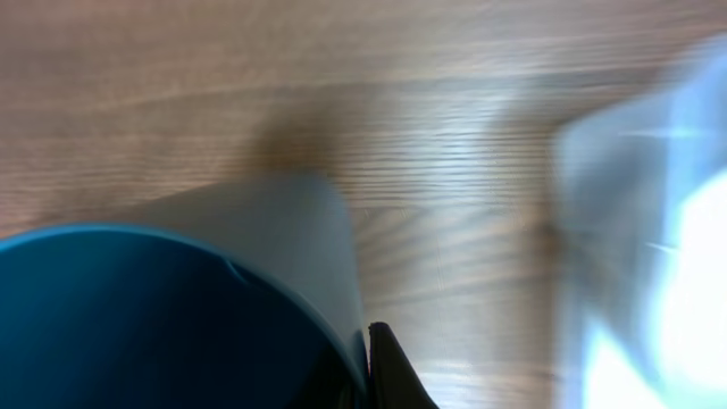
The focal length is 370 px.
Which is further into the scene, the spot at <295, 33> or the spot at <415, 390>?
spot at <295, 33>
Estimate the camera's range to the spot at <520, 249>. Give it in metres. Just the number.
0.259
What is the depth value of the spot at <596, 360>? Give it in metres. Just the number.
0.266
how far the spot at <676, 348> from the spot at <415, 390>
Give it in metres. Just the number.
0.299
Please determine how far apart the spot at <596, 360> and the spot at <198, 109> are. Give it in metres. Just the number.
0.340
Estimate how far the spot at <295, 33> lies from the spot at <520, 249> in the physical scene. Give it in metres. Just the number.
0.215
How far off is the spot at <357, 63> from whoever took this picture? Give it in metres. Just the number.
0.249
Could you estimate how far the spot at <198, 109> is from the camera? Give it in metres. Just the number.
0.262
